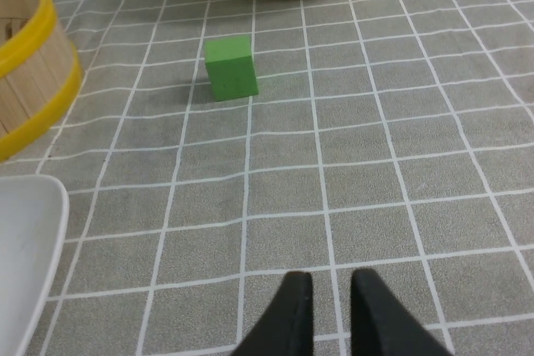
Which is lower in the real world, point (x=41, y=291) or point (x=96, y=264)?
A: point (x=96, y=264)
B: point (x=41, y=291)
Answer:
A
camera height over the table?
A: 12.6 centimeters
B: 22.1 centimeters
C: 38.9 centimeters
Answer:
B
